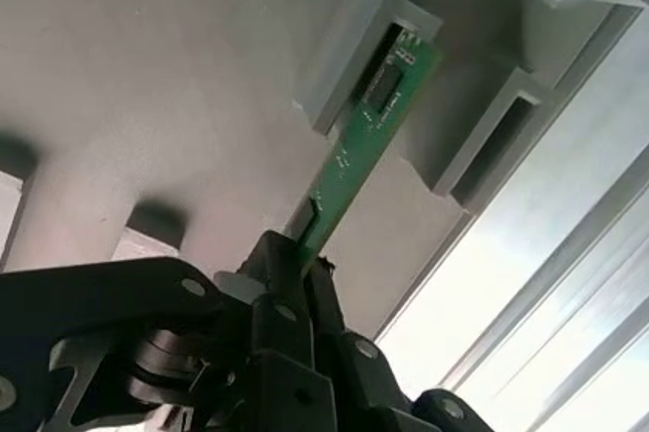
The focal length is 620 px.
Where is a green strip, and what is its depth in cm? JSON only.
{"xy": [377, 118], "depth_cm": 14.6}
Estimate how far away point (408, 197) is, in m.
0.183
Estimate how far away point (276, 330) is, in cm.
11.7
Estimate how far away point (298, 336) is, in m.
0.119
